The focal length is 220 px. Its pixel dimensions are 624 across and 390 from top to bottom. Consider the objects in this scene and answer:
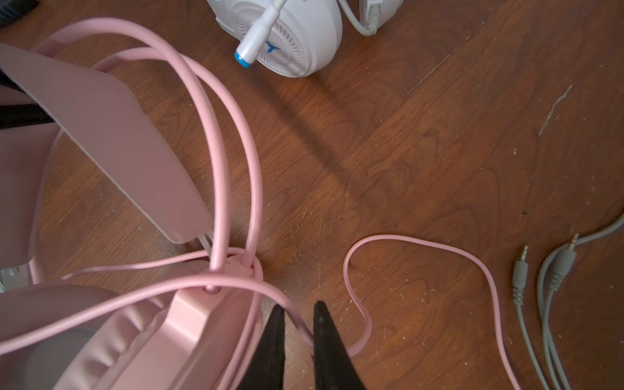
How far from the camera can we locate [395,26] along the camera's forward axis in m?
0.220

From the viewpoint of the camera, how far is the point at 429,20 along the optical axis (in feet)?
0.713

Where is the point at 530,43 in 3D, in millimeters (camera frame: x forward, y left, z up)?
(206, -219, 129)

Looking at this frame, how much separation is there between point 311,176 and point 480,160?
15.9 cm

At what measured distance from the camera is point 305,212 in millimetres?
219

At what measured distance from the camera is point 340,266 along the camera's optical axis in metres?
0.212

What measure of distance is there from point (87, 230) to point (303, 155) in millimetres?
252

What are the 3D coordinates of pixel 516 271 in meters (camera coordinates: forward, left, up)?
(0.192, -0.191, -0.067)

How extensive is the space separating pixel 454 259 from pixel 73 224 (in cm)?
40.0

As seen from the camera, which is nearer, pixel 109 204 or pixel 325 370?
pixel 325 370

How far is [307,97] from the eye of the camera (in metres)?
0.226

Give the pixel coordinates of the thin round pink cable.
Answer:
[422, 241]

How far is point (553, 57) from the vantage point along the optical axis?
20.4cm

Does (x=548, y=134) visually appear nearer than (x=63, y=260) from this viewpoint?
Yes

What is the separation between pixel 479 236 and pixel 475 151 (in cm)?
7.5

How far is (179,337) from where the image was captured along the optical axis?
0.081m

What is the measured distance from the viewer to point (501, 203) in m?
0.201

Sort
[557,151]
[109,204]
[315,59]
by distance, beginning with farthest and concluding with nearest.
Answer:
[109,204]
[557,151]
[315,59]
